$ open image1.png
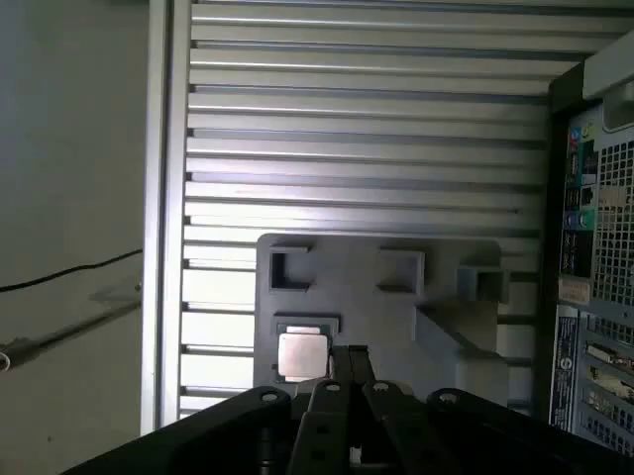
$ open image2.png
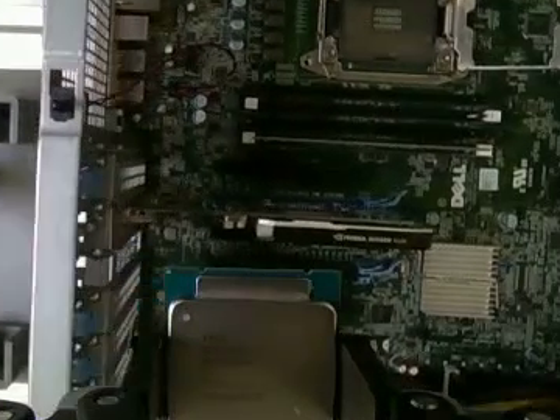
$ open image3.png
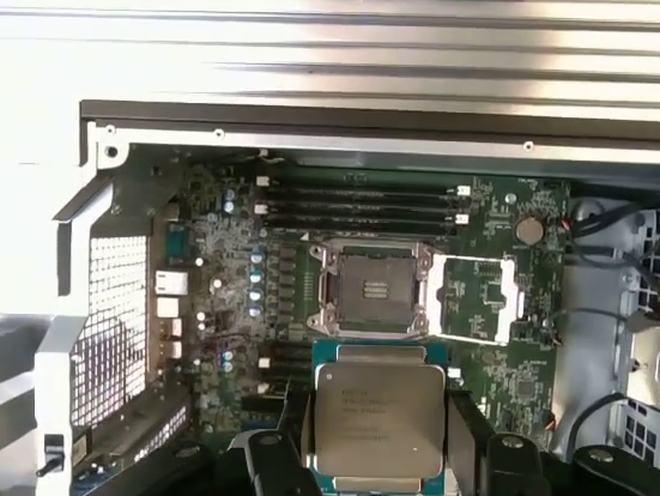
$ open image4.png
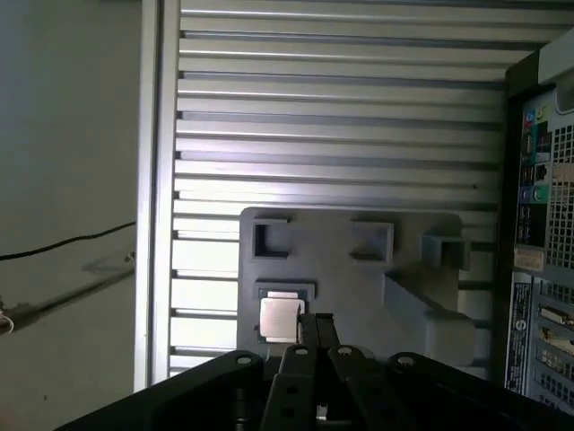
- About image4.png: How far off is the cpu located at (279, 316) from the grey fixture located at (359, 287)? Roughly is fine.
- 83 millimeters
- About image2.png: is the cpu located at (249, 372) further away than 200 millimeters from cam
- No
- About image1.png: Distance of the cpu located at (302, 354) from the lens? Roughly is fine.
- 337 millimeters
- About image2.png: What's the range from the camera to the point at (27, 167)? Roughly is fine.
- 389 millimeters
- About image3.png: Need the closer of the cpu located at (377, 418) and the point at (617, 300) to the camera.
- The cpu located at (377, 418)
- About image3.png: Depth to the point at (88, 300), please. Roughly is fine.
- 240 millimeters
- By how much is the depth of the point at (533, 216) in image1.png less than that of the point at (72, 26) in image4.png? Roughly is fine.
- 835 millimeters
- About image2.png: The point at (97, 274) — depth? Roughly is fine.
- 272 millimeters
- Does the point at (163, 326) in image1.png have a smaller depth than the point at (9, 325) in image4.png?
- Yes
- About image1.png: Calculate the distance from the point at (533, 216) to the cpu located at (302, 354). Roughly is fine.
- 240 millimeters
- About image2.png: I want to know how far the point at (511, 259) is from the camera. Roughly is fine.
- 404 millimeters
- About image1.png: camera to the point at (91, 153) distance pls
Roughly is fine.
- 1203 millimeters
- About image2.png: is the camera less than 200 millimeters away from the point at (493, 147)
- No
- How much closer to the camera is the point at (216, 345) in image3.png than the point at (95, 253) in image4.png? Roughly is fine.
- 834 millimeters
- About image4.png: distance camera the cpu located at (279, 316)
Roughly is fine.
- 336 millimeters
